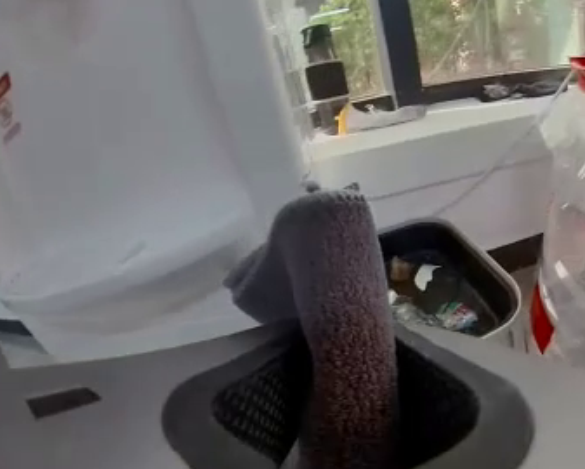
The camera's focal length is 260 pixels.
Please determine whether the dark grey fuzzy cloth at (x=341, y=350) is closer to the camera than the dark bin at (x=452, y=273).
Yes
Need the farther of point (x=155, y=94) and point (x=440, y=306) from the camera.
point (x=440, y=306)
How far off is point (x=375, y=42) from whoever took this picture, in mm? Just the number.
525
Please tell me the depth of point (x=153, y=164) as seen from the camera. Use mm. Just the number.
144
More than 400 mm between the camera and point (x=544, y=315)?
No
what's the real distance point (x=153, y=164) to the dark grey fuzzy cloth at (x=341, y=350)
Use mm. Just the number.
136
